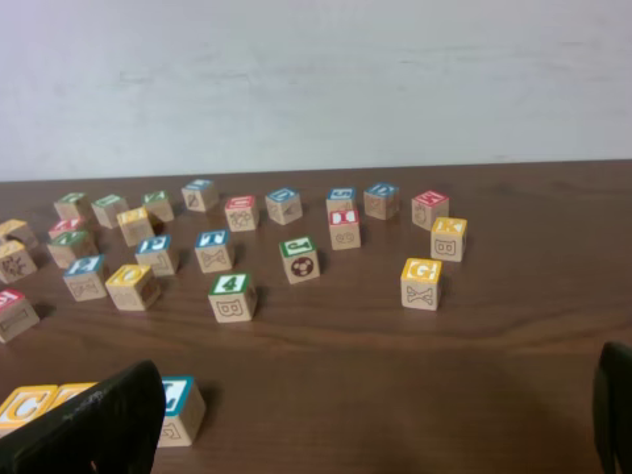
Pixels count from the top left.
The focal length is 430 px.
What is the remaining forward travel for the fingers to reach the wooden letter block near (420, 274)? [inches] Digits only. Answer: 9.1
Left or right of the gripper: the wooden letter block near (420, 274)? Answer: right
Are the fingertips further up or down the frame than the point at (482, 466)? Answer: up
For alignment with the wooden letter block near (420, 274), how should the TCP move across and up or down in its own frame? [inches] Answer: 1.6 to the right; 4.0 down
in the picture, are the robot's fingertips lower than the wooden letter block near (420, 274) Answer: yes
